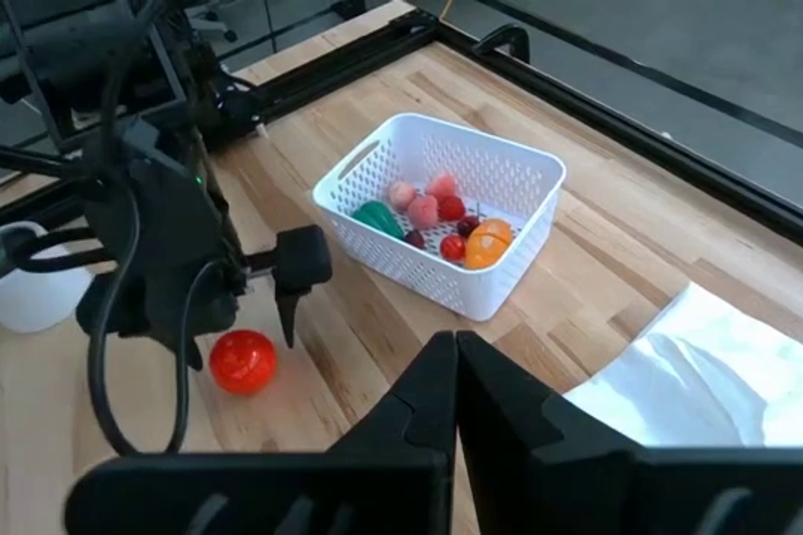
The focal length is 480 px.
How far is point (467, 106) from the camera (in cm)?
63.8
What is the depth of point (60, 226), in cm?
61.6
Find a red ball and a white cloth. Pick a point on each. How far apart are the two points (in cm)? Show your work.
Red ball: at (244, 351), depth ≈ 39.8 cm
White cloth: at (713, 384), depth ≈ 32.7 cm
Gap in the image plane ≈ 34.4 cm
Depth gap = 39.8 - 32.7 = 7.1 cm
Total distance = √(gap in the image plane² + depth gap²) = √(34.4² + 7.1²) = 35.1 cm
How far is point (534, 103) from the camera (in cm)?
61.9
